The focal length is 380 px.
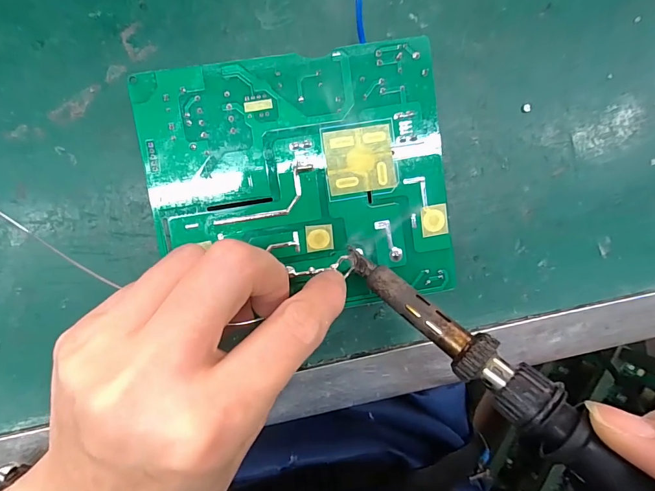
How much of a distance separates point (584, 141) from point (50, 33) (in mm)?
268

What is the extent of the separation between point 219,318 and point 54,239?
0.122 metres

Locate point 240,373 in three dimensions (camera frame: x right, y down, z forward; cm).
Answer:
(-2.5, 3.6, 10.4)

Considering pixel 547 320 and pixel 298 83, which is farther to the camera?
pixel 547 320

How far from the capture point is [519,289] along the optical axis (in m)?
0.210

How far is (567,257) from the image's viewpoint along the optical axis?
213 mm

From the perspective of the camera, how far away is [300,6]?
18.2cm

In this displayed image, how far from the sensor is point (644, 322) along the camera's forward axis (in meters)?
0.217

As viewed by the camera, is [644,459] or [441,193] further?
[441,193]

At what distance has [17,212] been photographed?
0.542 feet

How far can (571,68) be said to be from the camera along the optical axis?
0.207 m

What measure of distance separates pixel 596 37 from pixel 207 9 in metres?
0.195

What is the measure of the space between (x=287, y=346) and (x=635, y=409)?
34.68 inches

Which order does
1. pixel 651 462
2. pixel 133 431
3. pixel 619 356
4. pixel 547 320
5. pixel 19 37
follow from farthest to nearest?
pixel 619 356
pixel 547 320
pixel 19 37
pixel 651 462
pixel 133 431

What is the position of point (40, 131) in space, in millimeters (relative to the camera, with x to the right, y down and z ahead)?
(-136, -54, 166)

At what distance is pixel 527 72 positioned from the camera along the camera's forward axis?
20.3 cm

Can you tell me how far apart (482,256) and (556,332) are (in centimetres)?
5.6

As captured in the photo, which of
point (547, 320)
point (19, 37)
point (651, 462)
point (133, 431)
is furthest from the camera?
point (547, 320)

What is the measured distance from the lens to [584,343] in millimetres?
214

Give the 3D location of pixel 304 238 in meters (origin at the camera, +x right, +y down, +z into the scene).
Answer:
(-0.011, -0.003, 0.169)

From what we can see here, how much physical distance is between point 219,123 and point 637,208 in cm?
21.7

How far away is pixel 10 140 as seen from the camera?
0.164 m

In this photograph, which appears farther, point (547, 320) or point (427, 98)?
point (547, 320)
